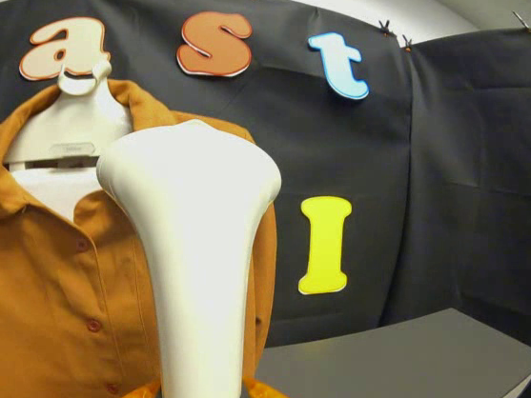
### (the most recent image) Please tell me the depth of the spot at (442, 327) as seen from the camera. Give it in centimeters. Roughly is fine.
About 50cm

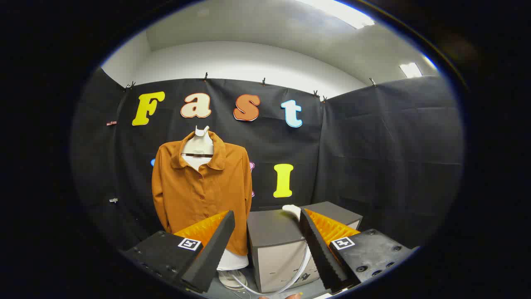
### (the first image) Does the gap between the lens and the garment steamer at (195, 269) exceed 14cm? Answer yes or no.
No

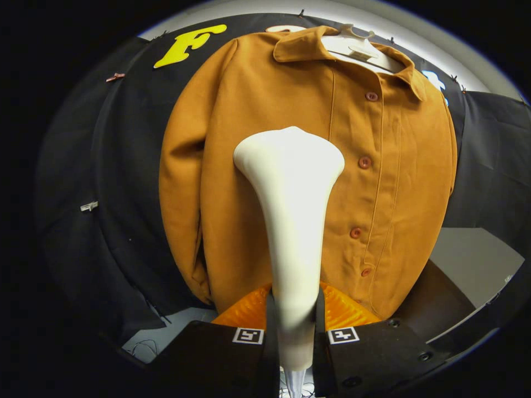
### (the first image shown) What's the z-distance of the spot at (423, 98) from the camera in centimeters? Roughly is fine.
About 101cm

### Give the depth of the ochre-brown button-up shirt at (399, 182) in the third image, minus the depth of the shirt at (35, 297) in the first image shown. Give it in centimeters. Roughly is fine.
-6cm

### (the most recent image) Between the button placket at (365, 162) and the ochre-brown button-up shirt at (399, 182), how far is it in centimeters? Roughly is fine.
About 6cm

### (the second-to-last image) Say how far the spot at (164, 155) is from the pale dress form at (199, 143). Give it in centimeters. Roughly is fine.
About 17cm

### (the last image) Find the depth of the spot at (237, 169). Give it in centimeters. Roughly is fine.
About 19cm

